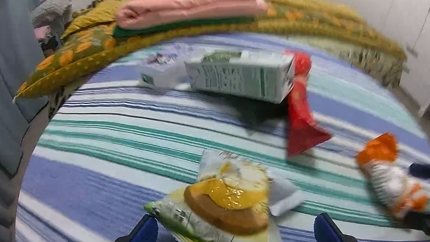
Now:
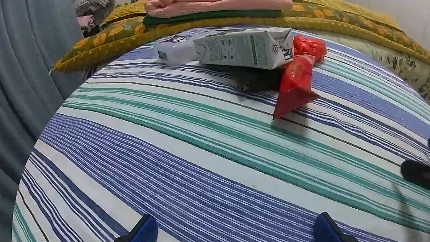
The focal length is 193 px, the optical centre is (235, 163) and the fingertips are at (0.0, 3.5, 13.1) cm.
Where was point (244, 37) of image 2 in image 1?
[253, 69]
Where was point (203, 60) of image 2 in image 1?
[196, 85]
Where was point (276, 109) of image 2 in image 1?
[289, 146]
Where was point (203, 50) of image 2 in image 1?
[197, 74]
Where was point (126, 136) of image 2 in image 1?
[138, 188]
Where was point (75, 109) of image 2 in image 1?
[56, 150]
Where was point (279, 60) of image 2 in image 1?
[285, 92]
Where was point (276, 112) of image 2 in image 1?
[290, 149]
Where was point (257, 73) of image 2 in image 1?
[261, 103]
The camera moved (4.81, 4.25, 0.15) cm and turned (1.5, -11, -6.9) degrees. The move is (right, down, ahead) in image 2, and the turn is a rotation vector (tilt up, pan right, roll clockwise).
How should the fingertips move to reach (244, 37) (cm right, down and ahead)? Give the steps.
In image 1: (253, 69)
Lens distortion: large, but it has little effect on this depth
Without the rotation = (253, 69) rotated by (-1.5, 11, 6.9) degrees = (302, 76)
Parallax in x = 302 - 244 = 58 px
Pixels from centre = 302 - 235 = 67 px
Depth = (focal length * move right - pixels from centre * move ahead) / parallax = (193 * 4.81 - 67 * 0.15) / 58 = (928.33 - 10.05) / 58 = 918.28 / 58 = 15.8 cm
Right of the camera ≈ 0.9 cm
Down from the camera ≈ -12.2 cm
Offset = (right, down, depth) - fingertips = (0.9, -12.2, 15.8) - (0.0, 3.5, 13.1) = (0.9, -15.7, 2.7) cm
Between the fingers? no
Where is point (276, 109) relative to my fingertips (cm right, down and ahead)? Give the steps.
In image 1: (289, 146)
Lens distortion: small
Without the rotation = (289, 146) rotated by (-1.5, 11, 6.9) degrees = (333, 159)
Parallax in x = 333 - 276 = 57 px
Pixels from centre = 333 - 235 = 98 px
Depth = (focal length * move right - pixels from centre * move ahead) / parallax = (193 * 4.81 - 98 * 0.15) / 57 = (928.33 - 14.7) / 57 = 913.63 / 57 = 16.0 cm
Right of the camera ≈ 3.5 cm
Down from the camera ≈ -4.7 cm
Offset = (right, down, depth) - fingertips = (3.5, -4.7, 16.0) - (0.0, 3.5, 13.1) = (3.5, -8.2, 2.9) cm
Between the fingers? no
